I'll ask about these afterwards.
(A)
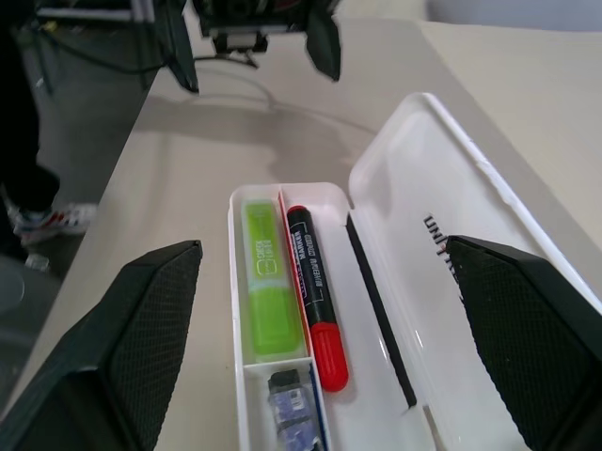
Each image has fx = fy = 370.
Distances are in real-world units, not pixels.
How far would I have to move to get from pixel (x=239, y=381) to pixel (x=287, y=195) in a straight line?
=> 0.138 m
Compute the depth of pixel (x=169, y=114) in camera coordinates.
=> 0.368 m
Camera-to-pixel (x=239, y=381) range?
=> 0.194 m
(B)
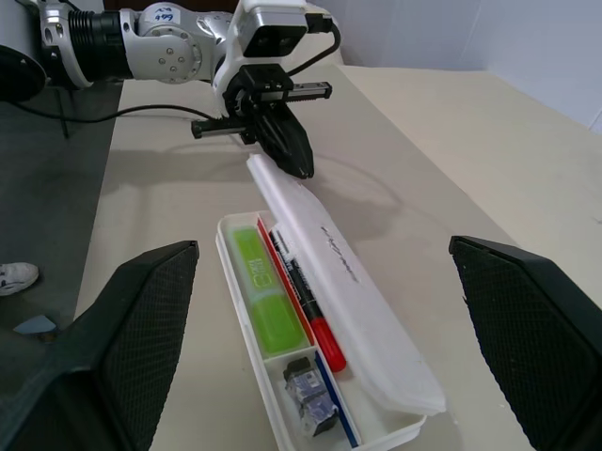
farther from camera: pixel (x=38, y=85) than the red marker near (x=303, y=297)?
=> yes
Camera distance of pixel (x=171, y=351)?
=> 0.080 m
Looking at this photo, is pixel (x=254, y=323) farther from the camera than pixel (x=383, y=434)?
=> yes
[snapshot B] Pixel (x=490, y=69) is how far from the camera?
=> 0.792 m
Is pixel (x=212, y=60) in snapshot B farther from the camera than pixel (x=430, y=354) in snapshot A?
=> yes
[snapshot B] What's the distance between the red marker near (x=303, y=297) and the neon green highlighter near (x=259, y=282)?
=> 0.034 m
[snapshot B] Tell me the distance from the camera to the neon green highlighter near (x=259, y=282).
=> 0.265 m
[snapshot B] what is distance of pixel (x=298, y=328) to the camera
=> 0.247 m
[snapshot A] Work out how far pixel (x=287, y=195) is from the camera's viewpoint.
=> 0.282 m
